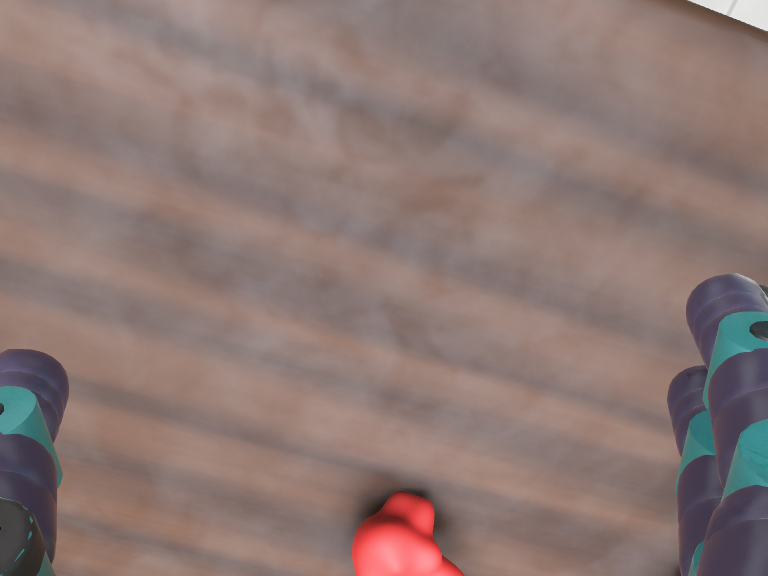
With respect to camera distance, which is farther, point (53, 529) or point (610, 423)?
point (610, 423)

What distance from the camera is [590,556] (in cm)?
41.2

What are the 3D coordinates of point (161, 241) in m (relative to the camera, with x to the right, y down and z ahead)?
(-0.109, -0.023, 0.310)

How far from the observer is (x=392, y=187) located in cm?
29.9

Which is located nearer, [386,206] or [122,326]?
[386,206]

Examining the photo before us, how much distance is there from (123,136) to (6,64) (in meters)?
0.05

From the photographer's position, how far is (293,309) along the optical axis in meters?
0.33

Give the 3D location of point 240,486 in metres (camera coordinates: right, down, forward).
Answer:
(-0.087, 0.120, 0.381)

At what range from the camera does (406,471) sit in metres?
0.38

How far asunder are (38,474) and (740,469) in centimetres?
9.0

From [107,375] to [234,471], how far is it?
93 millimetres

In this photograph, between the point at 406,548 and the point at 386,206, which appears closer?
the point at 386,206

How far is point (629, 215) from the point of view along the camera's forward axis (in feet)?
1.01

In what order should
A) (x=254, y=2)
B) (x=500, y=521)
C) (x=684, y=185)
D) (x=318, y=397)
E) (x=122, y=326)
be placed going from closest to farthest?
(x=254, y=2) → (x=684, y=185) → (x=122, y=326) → (x=318, y=397) → (x=500, y=521)

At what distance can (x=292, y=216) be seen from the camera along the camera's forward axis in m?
0.30

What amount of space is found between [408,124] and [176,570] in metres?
0.32

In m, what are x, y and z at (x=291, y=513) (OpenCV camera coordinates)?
(-0.057, 0.140, 0.391)

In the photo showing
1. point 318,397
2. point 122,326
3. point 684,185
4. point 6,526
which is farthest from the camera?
point 318,397

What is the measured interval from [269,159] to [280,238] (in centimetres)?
3.9

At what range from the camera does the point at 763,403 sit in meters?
0.08

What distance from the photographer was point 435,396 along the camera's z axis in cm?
35.3

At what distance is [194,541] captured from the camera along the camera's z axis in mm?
401

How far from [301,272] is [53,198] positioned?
0.12m
